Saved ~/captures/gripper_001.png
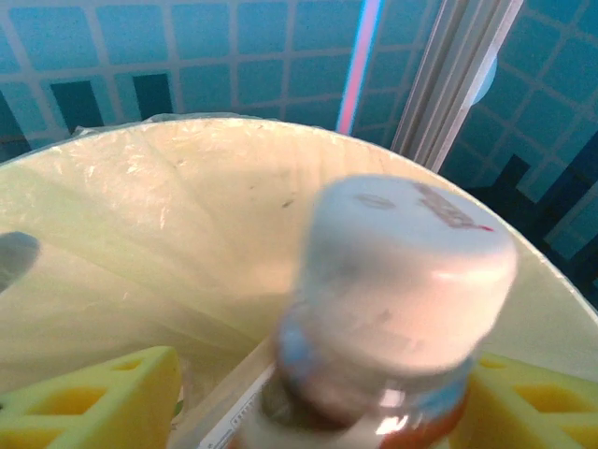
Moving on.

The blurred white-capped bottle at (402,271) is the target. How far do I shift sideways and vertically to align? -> 16 mm right and 38 mm up
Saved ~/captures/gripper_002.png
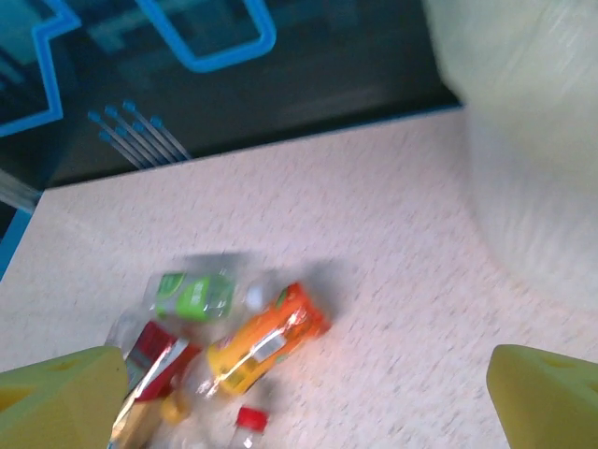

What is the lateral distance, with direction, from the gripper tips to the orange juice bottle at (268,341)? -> 35 mm left
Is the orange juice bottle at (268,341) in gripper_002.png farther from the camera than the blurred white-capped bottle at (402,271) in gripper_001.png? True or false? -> true
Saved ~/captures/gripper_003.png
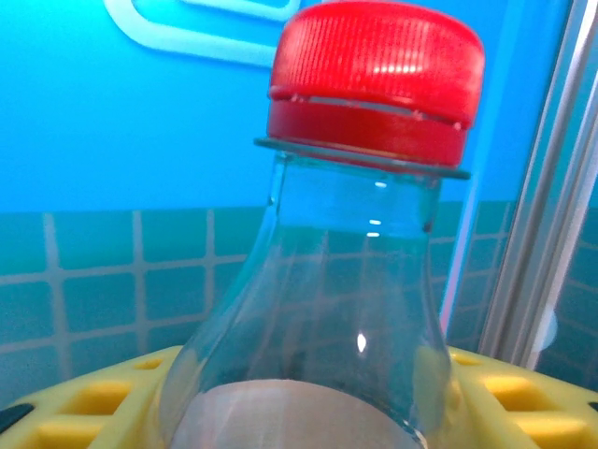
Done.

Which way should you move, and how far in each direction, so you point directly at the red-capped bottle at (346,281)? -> 7 mm right and 36 mm up
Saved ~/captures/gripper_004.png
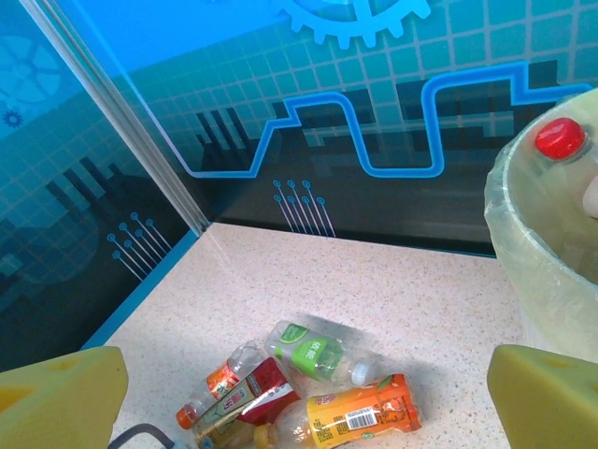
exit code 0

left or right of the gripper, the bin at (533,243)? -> right
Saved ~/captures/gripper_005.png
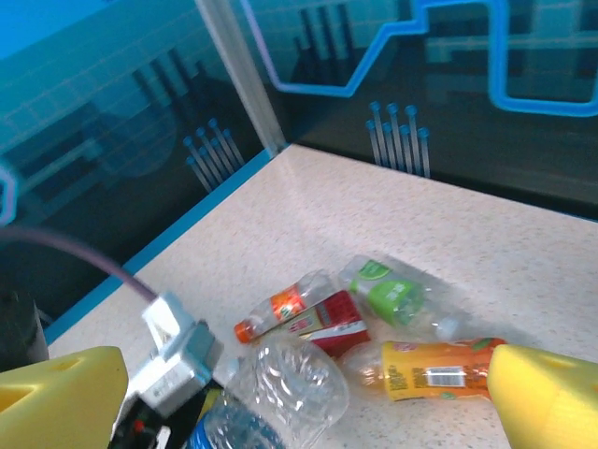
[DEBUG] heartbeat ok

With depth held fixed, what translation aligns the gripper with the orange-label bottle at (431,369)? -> 129 mm right and 216 mm down
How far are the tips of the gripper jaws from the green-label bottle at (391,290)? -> 371 mm
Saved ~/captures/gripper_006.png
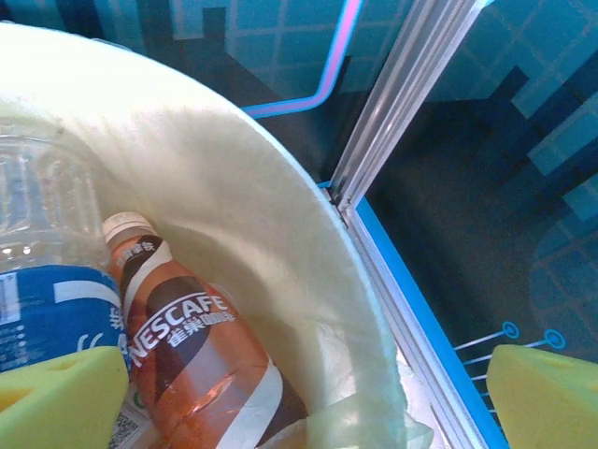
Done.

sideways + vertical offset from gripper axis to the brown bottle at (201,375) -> 42 mm left and 48 mm down
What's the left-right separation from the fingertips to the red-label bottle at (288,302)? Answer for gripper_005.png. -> 19 mm left
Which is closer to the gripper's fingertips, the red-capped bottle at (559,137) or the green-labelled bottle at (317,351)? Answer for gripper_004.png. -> the red-capped bottle
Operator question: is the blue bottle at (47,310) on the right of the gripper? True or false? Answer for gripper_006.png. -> false
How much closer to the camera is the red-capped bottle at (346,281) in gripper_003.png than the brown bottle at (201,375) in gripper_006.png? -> 86 mm
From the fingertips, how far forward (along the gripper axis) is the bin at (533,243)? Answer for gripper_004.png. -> 126 mm
